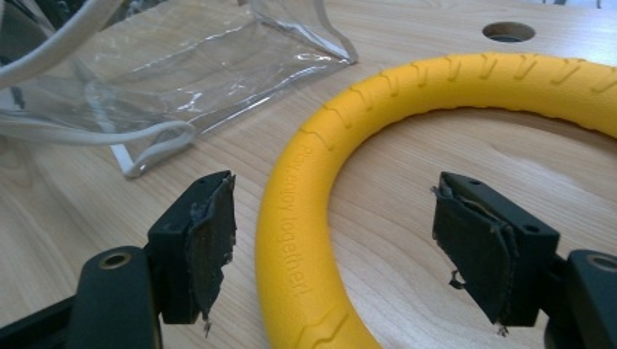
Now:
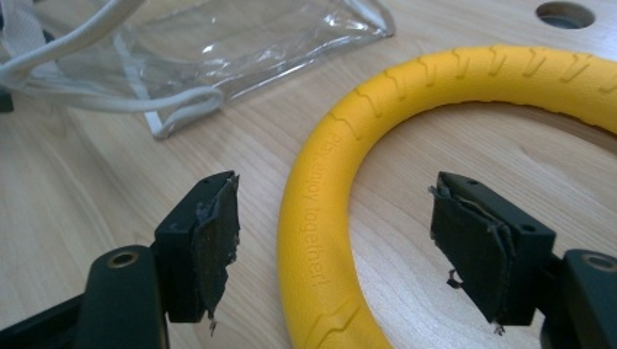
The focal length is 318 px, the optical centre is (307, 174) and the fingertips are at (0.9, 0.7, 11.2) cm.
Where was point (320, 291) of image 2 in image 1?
[302, 300]
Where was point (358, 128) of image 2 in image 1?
[329, 139]
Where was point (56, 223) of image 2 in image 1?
[13, 276]
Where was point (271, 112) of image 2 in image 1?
[244, 141]
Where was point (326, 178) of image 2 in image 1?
[300, 188]
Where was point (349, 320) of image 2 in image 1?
[337, 328]
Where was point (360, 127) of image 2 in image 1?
[331, 138]
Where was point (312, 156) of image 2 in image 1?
[284, 169]
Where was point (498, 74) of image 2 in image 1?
[457, 79]
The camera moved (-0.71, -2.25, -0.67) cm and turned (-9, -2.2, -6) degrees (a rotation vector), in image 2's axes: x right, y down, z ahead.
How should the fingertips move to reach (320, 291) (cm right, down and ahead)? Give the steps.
Same point in image 1: (302, 300)
Lens distortion: small
With the camera's turn undone = (302, 300) rotated by (9, 2.2, 6) degrees = (304, 245)
Parallax in y = 245 - 291 = -46 px
Pixels from centre = 245 - 174 = 71 px
Depth = (focal length * move down - pixels from centre * move ahead) / parallax = (318 * (-2.25) - 71 * (-0.67)) / (-46) = (-715.5 - (-47.57)) / (-46) = -667.93 / (-46) = 14.5 cm
Right of the camera = (x - centre x) * depth / focal length = (320 - 307) * 14.5 / 318 = 0.6 cm
Down from the camera = (y - centre y) * depth / focal length = (291 - 174) * 14.5 / 318 = 5.3 cm
Offset = (right, down, depth) - fingertips = (0.6, 5.3, 14.5) - (0.9, 0.7, 11.2) = (-0.3, 4.6, 3.3) cm
Between the fingers? no
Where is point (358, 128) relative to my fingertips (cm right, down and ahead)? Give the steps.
Same point in image 1: (329, 139)
Lens distortion: small
With the camera's turn undone = (329, 139) rotated by (9, 2.2, 6) degrees = (348, 90)
Parallax in y = 90 - 128 = -38 px
Pixels from centre = 90 - 174 = -84 px
Depth = (focal length * move down - pixels from centre * move ahead) / parallax = (318 * (-2.25) - (-84) * (-0.67)) / (-38) = (-715.5 - 56.28) / (-38) = -771.78 / (-38) = 20.3 cm
Right of the camera = (x - centre x) * depth / focal length = (358 - 307) * 20.3 / 318 = 3.3 cm
Down from the camera = (y - centre y) * depth / focal length = (128 - 174) * 20.3 / 318 = -2.9 cm
Offset = (right, down, depth) - fingertips = (3.3, -2.9, 20.3) - (0.9, 0.7, 11.2) = (2.4, -3.6, 9.1) cm
Between the fingers? no
